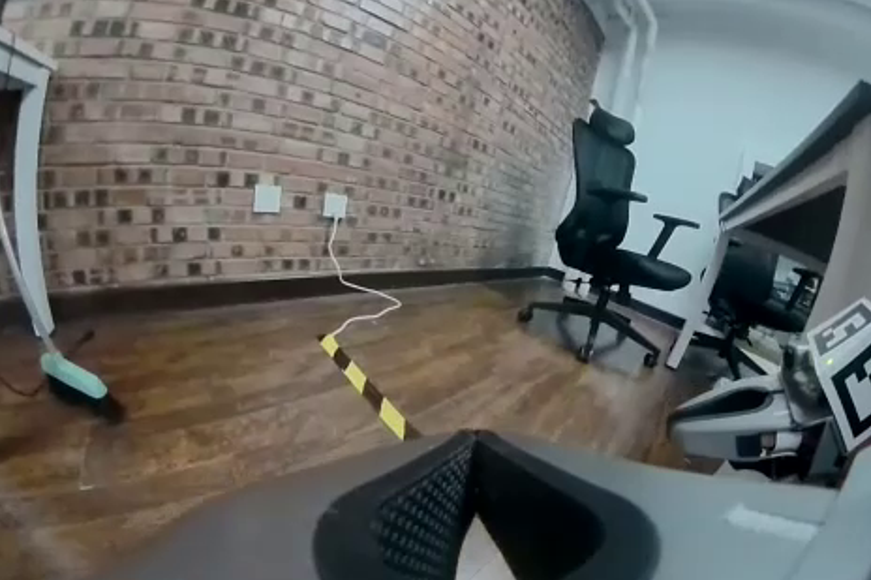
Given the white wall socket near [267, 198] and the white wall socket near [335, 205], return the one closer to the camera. the white wall socket near [267, 198]
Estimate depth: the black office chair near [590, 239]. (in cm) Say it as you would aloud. one hundred eighteen centimetres
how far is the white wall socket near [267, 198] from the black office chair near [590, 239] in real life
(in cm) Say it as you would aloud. one hundred twenty-seven centimetres
